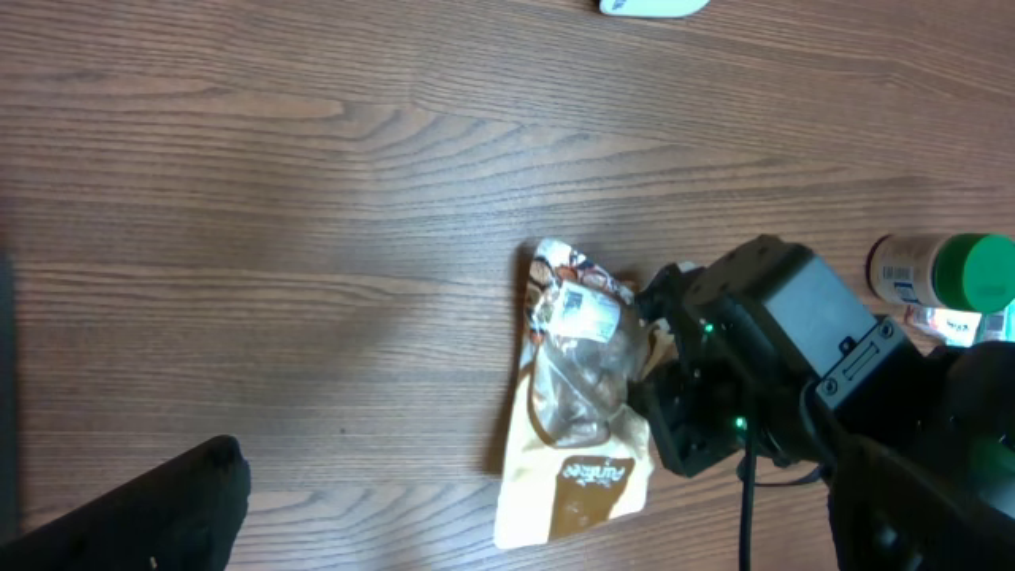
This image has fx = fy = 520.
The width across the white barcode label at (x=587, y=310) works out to 3.6 cm.
